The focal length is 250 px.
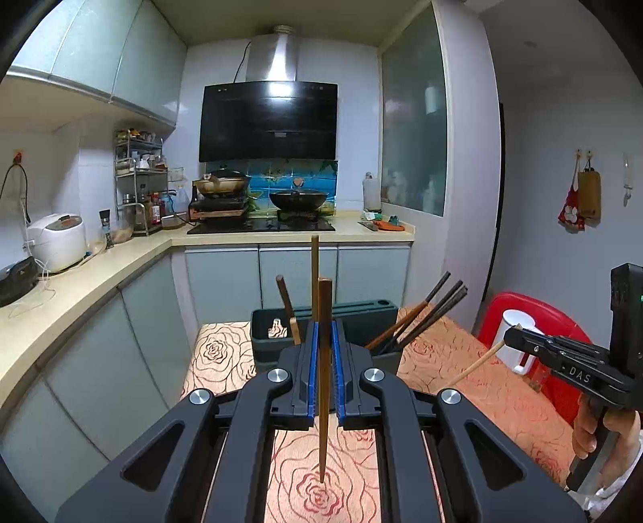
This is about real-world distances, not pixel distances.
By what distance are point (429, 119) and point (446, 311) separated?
103.7cm

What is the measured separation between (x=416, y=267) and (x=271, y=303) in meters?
0.736

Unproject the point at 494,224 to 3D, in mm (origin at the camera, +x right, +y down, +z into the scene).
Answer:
(803, -199, 932)

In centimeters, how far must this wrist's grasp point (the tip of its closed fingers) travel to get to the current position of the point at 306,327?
20.3

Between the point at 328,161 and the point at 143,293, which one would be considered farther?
the point at 328,161

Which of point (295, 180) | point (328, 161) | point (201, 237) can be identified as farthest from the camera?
point (328, 161)

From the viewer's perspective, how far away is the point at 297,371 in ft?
0.278

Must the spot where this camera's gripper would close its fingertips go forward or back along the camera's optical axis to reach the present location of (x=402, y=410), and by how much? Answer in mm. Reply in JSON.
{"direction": "back", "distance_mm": 70}

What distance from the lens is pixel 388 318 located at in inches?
13.96

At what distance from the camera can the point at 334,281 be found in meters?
1.201

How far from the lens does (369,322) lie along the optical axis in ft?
1.142

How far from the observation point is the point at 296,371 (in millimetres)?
84

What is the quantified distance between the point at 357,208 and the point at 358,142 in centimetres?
46.3

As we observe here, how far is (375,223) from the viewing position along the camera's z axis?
1.310 m

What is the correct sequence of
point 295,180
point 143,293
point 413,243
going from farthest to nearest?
point 295,180 > point 413,243 > point 143,293

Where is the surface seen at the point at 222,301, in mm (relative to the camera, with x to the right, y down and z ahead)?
(-484, 167, 1152)

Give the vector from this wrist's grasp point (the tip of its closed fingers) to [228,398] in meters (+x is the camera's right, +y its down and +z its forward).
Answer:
(-0.032, 0.010, -0.058)

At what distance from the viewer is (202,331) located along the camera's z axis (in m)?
0.538

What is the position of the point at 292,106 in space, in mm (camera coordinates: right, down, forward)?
(-170, -966, 1265)

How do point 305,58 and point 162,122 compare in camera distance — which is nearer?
point 162,122

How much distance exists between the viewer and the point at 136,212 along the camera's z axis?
101.9 cm

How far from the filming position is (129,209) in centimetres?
101.6

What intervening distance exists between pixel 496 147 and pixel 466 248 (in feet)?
1.639

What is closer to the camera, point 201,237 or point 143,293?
point 143,293

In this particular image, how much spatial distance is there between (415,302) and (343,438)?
3.254 feet

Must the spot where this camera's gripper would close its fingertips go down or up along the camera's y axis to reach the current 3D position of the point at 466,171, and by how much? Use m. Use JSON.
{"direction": "up", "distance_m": 0.424}

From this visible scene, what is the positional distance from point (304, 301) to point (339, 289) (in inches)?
7.38
